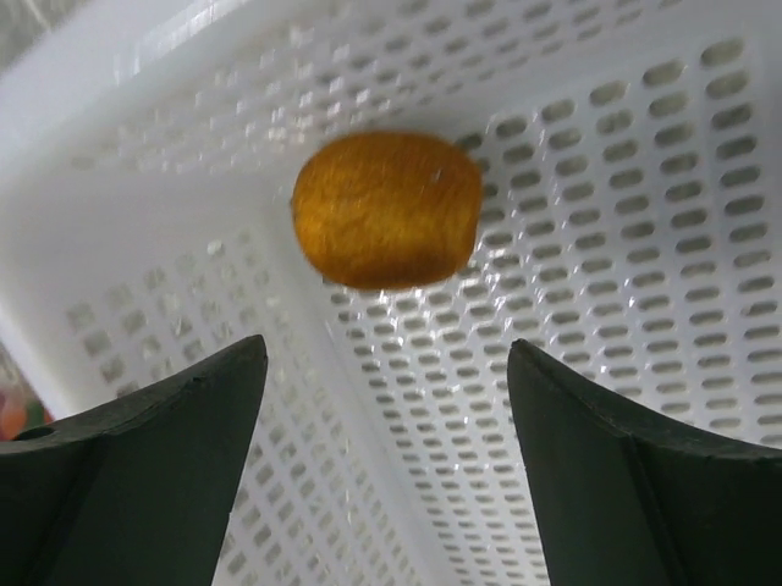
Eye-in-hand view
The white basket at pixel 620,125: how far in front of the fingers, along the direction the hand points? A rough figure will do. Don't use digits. six centimetres
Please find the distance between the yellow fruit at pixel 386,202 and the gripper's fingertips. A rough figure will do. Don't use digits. five centimetres
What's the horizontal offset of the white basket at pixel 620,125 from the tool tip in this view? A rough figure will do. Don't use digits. right: eight centimetres
